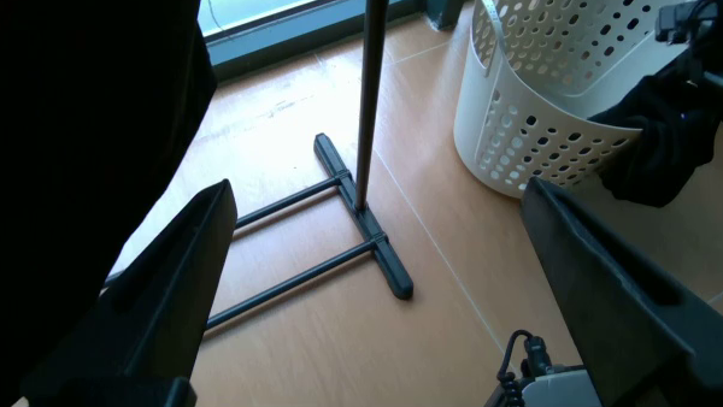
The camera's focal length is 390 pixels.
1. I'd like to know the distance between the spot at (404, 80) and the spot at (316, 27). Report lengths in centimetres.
Just about 26.5 centimetres.
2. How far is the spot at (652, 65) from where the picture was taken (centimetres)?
Somewhere near 79.2 centimetres.
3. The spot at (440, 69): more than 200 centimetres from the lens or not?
No
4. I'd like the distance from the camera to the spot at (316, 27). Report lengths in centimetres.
101.5 centimetres from the camera.
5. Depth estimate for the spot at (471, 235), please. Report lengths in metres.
It's 0.854 metres away.
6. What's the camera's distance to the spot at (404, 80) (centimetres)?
Its depth is about 103.8 centimetres.
